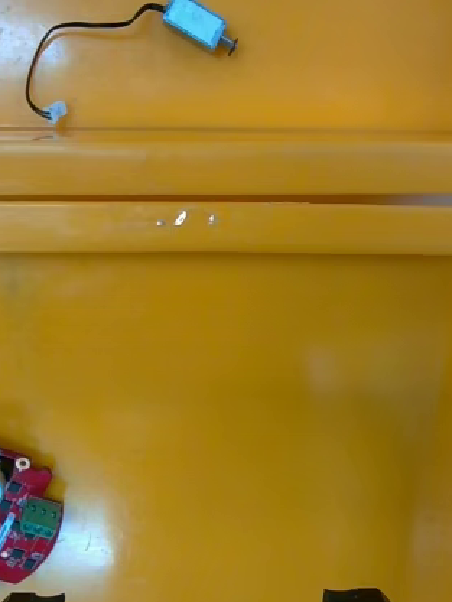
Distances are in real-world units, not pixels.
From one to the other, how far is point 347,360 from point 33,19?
186 mm

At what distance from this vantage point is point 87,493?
0.860ft

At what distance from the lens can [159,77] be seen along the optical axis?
21.9 centimetres

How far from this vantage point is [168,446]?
0.260 m

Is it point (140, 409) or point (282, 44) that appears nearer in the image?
point (282, 44)

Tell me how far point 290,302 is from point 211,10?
117 millimetres

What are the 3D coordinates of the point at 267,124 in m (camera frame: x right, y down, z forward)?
(0.016, -0.068, 0.228)

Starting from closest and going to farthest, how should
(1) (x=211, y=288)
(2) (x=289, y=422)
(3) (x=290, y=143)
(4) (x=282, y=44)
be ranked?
(3) (x=290, y=143) → (4) (x=282, y=44) → (1) (x=211, y=288) → (2) (x=289, y=422)

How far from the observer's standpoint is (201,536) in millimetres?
275

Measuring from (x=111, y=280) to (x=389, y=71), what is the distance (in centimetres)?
13.7

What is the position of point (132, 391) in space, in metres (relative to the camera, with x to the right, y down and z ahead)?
(-0.042, 0.041, 0.251)

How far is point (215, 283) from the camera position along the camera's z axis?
0.242m

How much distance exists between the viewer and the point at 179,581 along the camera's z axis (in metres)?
0.281

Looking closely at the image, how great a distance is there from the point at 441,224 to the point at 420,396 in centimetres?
11.4

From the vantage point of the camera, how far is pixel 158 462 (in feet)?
0.858

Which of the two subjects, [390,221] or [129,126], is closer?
[390,221]

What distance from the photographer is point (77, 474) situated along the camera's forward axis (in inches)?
10.20

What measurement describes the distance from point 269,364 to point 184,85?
0.120m

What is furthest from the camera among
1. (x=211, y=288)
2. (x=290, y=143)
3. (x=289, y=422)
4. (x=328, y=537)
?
(x=328, y=537)

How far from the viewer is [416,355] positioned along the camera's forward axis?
261mm

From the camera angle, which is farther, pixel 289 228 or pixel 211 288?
pixel 211 288

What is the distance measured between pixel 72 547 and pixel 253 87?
8.89 inches

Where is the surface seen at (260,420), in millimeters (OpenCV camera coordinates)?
(16, 56, 261)
